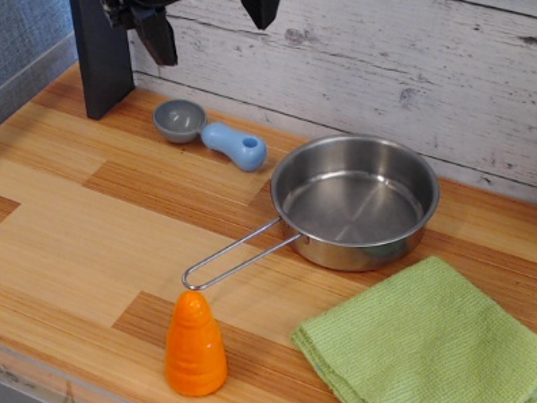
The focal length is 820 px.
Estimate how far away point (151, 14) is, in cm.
38.5
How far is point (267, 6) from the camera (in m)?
0.423
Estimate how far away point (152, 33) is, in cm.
39.7
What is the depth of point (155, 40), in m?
0.402
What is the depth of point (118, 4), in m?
0.386
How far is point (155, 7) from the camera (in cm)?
38.8
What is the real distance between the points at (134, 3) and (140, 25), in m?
0.010
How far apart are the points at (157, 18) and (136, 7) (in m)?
0.011
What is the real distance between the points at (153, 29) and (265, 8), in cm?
6.4
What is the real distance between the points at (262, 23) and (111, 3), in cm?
8.7
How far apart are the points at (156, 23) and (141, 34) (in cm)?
0.9
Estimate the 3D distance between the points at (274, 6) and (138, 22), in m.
0.078
